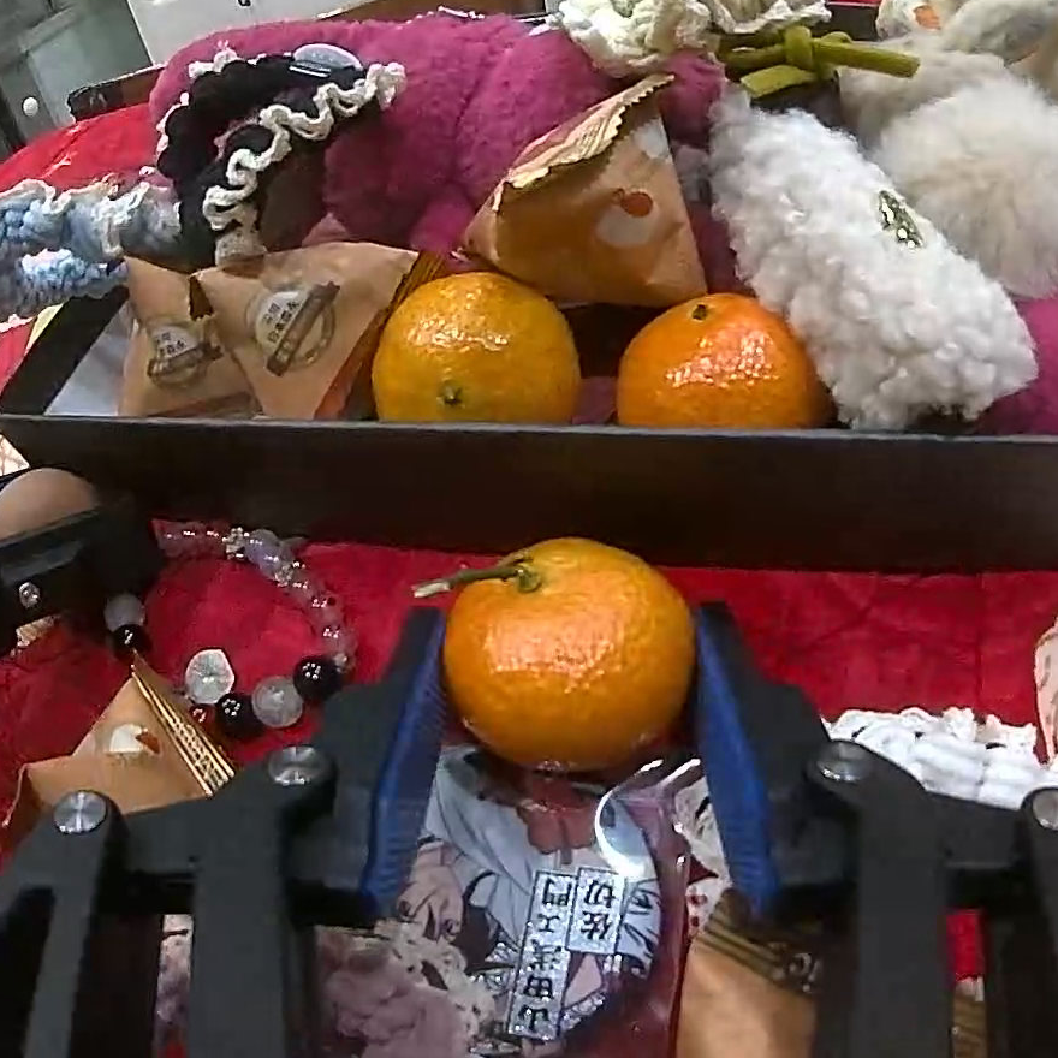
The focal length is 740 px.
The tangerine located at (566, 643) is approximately 3.7 centimeters in width.
